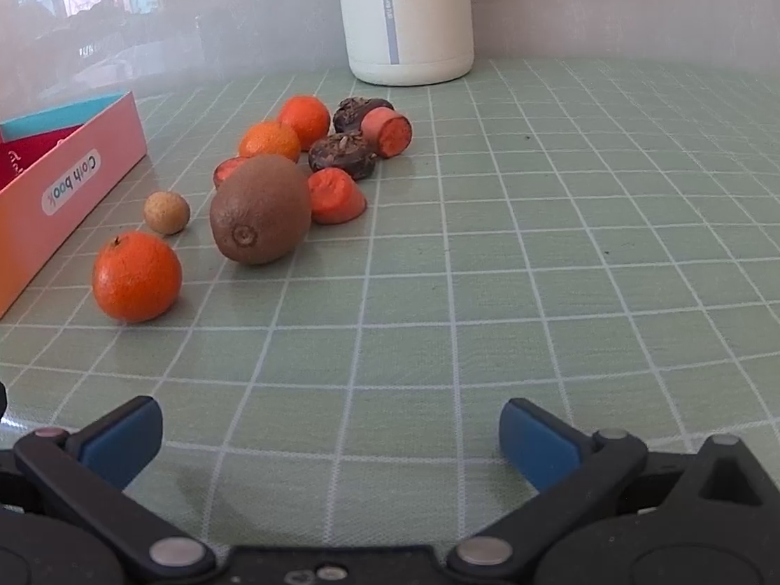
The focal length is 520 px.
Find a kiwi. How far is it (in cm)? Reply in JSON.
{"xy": [261, 206], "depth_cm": 22.8}
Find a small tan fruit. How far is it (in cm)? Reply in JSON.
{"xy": [164, 210], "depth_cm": 28.0}
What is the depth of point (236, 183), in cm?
23.6
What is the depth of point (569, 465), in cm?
9.2
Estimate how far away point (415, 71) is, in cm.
45.5
